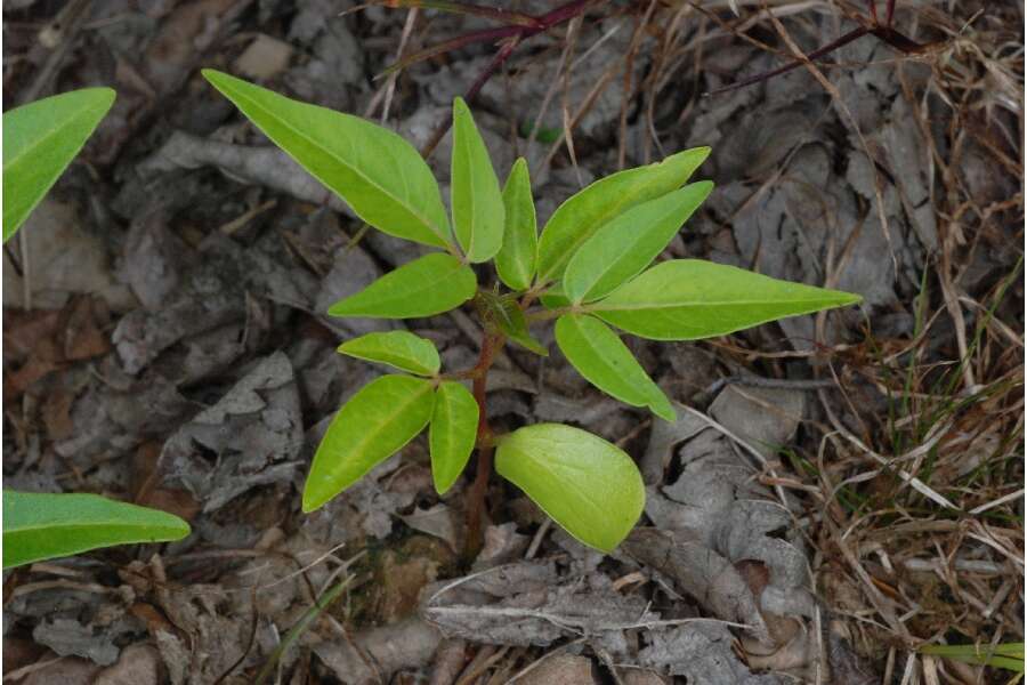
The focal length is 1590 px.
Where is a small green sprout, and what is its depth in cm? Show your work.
Pixel: (541, 289)
Edge pixels: (203, 74), (673, 412)
Apparent span = √((673 − 203)² + (412 − 74)²) = 579 px
Actual span ≈ 11.2 cm
Depth = focal length × actual span / apparent span = 1590 × 11.2 / 579 = 30.8 cm
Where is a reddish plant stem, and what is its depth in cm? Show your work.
Pixel: (482, 448)
Edge pixels: (470, 562), (488, 333)
Apparent span = √((488 − 470)² + (562 − 333)²) = 230 px
Actual span ≈ 5.2 cm
Depth = focal length × actual span / apparent span = 1590 × 5.2 / 230 = 35.9 cm
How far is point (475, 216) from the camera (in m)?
0.306
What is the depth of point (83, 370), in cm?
42.5
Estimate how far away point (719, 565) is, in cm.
36.8
